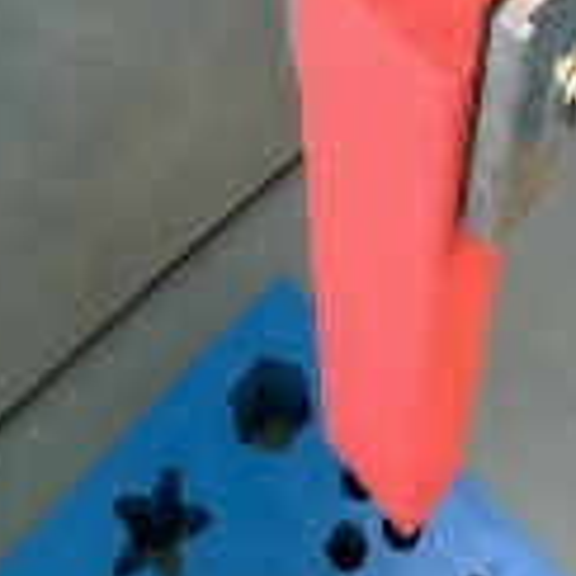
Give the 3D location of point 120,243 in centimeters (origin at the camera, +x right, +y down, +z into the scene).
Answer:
(-10.0, -2.1, 45.6)

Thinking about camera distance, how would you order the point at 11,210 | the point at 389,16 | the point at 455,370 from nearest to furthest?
the point at 389,16 → the point at 455,370 → the point at 11,210

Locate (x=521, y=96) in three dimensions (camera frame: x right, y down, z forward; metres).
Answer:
(0.037, -0.023, 0.113)

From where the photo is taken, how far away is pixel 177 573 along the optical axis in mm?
380

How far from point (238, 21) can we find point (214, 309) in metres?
0.141

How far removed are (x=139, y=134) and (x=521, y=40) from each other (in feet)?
1.226

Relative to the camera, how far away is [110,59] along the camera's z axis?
1.461 feet

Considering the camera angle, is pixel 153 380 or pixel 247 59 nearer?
pixel 153 380

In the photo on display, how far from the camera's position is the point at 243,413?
40.0 cm

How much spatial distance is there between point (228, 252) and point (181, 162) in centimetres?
5.2

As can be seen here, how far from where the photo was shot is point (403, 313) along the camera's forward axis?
163 mm

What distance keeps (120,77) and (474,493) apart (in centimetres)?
27.1

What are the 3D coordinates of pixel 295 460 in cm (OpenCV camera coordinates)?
(0.4, 6.2, 35.8)

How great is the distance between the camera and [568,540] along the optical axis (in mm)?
381

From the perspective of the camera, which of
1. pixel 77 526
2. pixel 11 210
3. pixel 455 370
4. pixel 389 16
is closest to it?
pixel 389 16

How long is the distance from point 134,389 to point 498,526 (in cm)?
21.6

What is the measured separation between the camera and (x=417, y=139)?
0.421 ft

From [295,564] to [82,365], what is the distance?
178mm

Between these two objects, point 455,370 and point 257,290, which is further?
point 257,290

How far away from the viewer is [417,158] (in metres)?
0.131

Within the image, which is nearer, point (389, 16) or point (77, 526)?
point (389, 16)

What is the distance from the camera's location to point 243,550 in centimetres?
34.1

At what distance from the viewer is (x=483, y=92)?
0.388ft
